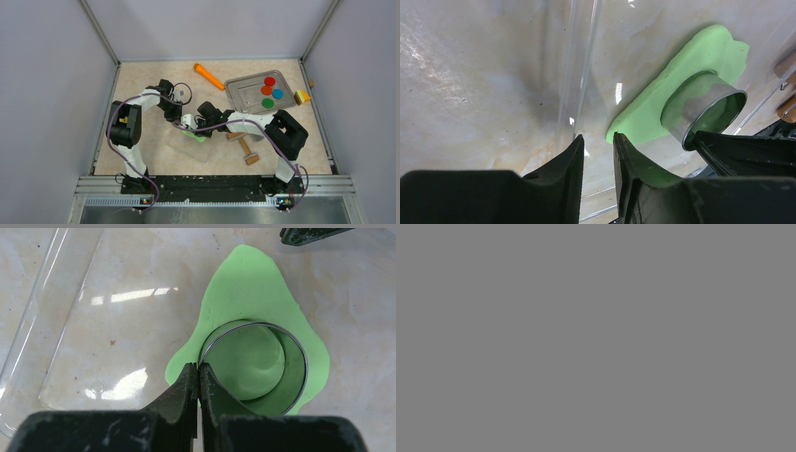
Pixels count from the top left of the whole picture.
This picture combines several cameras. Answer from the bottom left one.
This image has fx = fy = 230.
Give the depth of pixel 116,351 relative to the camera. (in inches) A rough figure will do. 7 inches
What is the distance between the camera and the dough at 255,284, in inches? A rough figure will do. 6 inches
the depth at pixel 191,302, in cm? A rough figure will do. 17 centimetres
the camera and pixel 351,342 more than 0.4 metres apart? No
